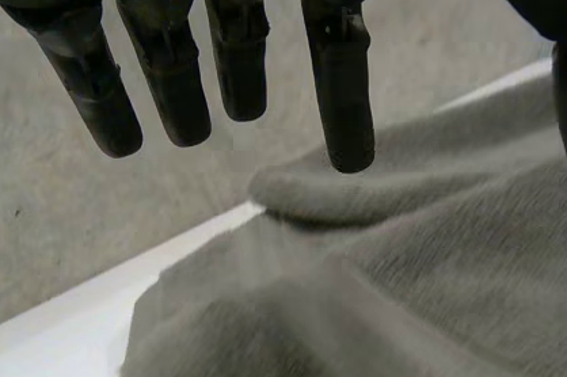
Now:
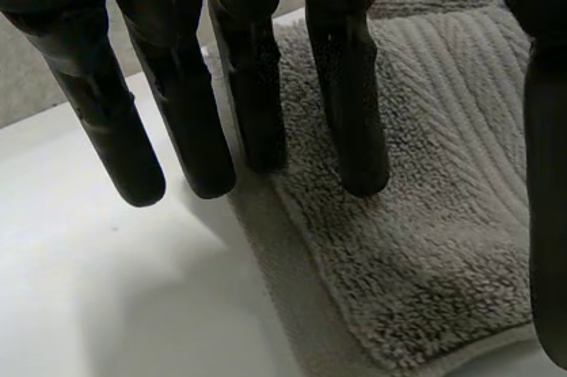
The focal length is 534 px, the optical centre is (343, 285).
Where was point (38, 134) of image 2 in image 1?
[31, 327]
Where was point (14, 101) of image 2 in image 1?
[13, 299]
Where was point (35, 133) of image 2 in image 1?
[29, 326]
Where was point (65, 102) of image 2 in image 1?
[58, 296]
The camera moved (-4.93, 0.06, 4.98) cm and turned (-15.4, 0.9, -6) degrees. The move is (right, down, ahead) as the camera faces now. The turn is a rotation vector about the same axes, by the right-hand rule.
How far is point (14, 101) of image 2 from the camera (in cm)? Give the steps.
Same point in image 1: (13, 299)
Lens distortion: small
Corrected for the turn = (13, 299) rotated by (15.4, -0.9, 6) degrees = (-4, 115)
Disparity in x = -4 - 14 = -18 px
Pixels from centre = -4 - 343 = -347 px
Depth = (focal length × move right - pixels from centre × move ahead) / disparity = (534 × (-4.93) - (-347) × 4.98) / (-18) = (-2632.62 - (-1728.06)) / (-18) = -904.56 / (-18) = 50.3 cm
